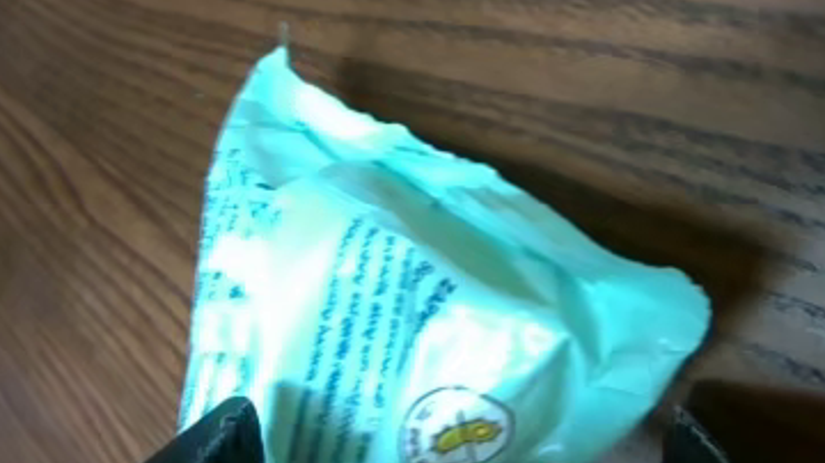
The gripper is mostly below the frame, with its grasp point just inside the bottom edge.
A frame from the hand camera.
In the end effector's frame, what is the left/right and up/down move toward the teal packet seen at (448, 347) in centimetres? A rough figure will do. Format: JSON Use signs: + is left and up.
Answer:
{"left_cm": 0, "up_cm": 2}
